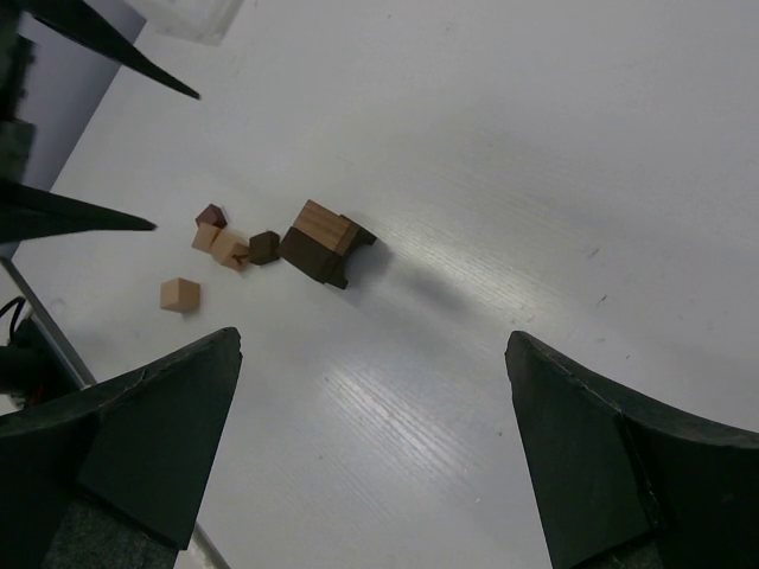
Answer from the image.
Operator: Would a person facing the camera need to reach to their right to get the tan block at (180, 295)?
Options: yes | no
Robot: yes
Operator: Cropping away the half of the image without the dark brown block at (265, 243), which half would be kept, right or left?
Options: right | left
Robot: left
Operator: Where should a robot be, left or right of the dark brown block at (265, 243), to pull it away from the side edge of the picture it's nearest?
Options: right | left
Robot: right
